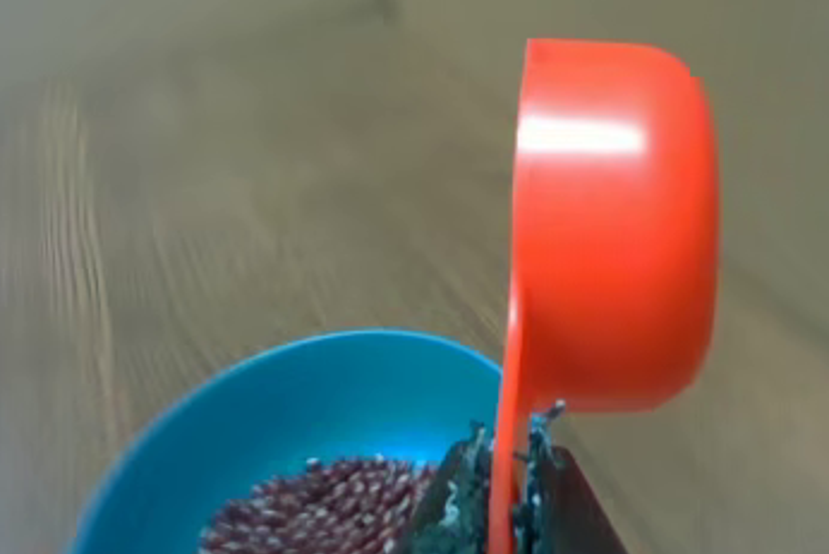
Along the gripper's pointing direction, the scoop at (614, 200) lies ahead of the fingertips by 0.7 inches.
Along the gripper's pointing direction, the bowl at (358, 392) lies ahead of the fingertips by 8.1 inches.
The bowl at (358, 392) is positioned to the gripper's left.
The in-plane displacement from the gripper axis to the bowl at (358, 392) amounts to 3.1 inches to the left and 5.9 inches down.
